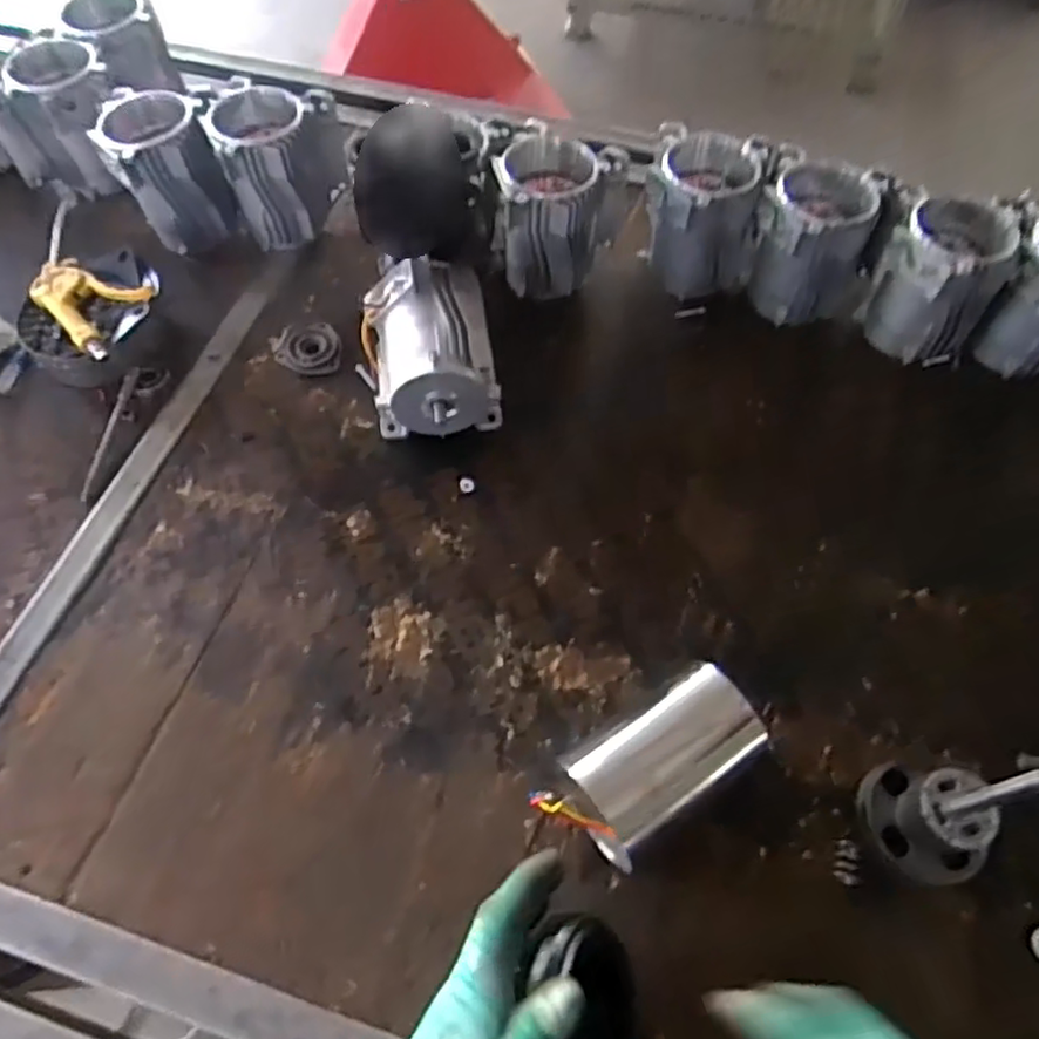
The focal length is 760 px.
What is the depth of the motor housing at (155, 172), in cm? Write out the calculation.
Opposite edges: (126, 92), (217, 247)
Physical size parallel to the image plane ≈ 19.9 cm
Size in pixels = sqrt((217 - 126)^2 + (247 - 92)^2) = 180 px
Depth = focal length * physical size / size in pixels = 760 * 19.9 / 180 = 84.0 cm
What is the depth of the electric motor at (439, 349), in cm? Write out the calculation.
Opposite edges: (427, 259), (427, 436)
Physical size parallel to the image plane ≈ 17.1 cm
Size in pixels = 436 - 259 = 177 px
Depth = focal length * physical size / size in pixels = 760 * 17.1 / 177 = 73.4 cm
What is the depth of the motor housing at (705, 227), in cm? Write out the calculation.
Opposite edges: (703, 130), (703, 300)
Physical size parallel to the image plane ≈ 17.9 cm
Size in pixels = 300 - 130 = 170 px
Depth = focal length * physical size / size in pixels = 760 * 17.9 / 170 = 80.0 cm
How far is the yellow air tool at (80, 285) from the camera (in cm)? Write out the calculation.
Opposite edges: (29, 290), (107, 355)
Physical size parallel to the image plane ≈ 10.4 cm
Size in pixels = sqrt((107 - 29)^2 + (355 - 290)^2) = 102 px
Depth = focal length * physical size / size in pixels = 760 * 10.4 / 102 = 77.5 cm
